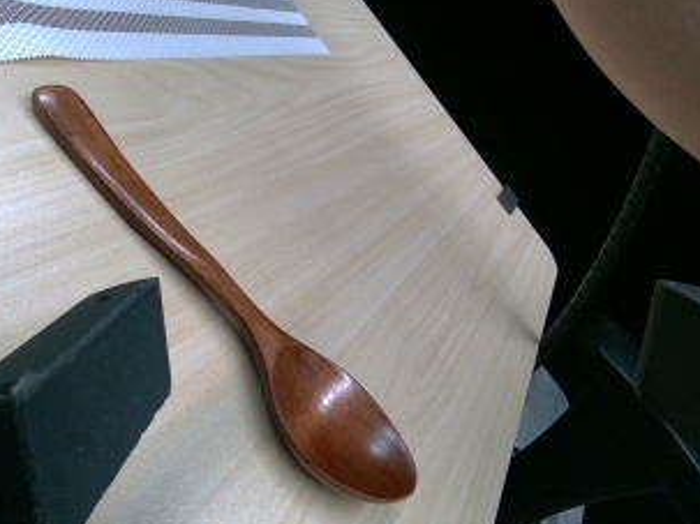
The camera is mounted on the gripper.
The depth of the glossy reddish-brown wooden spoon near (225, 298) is 171 millimetres.
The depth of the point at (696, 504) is 385 millimetres.
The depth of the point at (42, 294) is 140 millimetres.
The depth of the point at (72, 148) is 166 millimetres.
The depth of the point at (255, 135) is 249 millimetres.
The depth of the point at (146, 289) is 85 millimetres.
